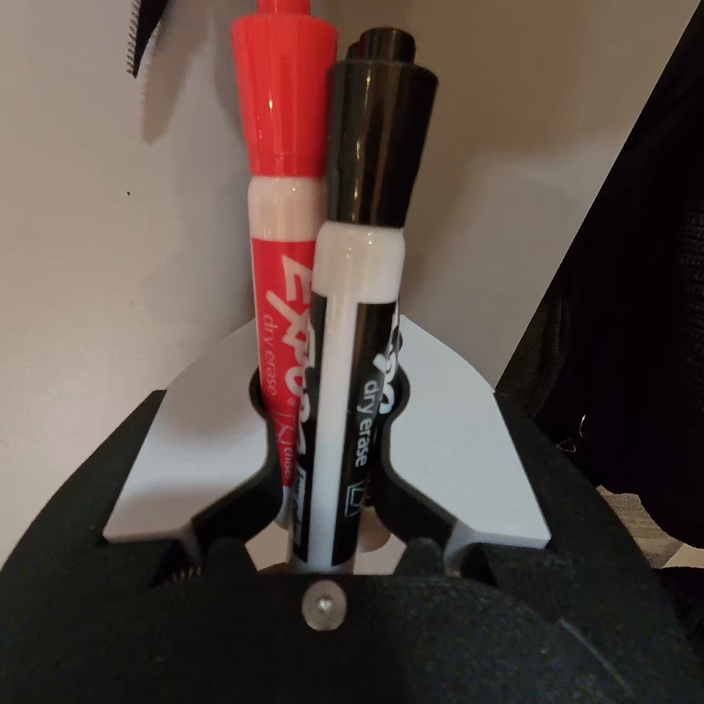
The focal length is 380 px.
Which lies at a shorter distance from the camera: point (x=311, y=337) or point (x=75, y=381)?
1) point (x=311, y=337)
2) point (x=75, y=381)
1)

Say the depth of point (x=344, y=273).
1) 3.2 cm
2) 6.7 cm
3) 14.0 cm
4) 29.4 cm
2)

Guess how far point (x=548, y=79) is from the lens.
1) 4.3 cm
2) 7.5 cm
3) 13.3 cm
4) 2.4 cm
3)

